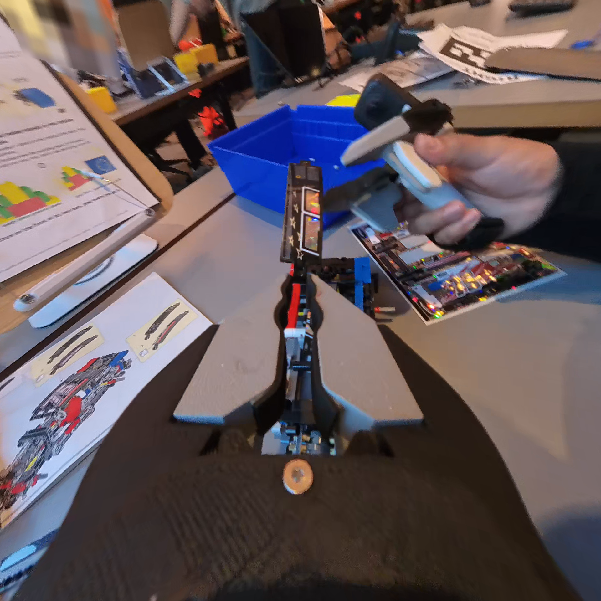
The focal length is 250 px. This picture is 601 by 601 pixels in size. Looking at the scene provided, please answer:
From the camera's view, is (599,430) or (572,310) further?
(572,310)

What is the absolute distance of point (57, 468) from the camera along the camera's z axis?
0.24m

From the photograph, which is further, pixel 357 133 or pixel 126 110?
pixel 126 110

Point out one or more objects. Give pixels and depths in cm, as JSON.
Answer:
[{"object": "black stickered panel", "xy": [304, 211], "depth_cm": 15.0}, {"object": "lego build", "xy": [351, 286], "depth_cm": 25.5}, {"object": "grey table", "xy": [471, 374], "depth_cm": 22.5}]

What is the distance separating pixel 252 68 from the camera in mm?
1325

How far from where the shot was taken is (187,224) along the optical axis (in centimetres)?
50.8

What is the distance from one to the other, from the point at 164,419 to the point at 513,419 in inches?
9.81

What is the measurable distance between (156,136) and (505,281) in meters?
2.22

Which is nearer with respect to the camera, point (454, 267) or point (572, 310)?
point (572, 310)

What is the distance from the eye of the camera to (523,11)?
2.388 ft

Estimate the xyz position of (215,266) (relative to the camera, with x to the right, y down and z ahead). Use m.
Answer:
(-0.134, -0.054, 0.399)

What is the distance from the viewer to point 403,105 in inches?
10.09

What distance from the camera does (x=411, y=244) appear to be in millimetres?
344

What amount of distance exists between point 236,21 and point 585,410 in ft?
6.21

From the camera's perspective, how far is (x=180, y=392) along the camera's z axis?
0.231 ft

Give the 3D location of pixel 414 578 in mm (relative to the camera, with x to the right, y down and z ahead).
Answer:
(17, 42, 38)

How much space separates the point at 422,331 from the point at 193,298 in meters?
0.30

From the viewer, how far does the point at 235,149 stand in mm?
507
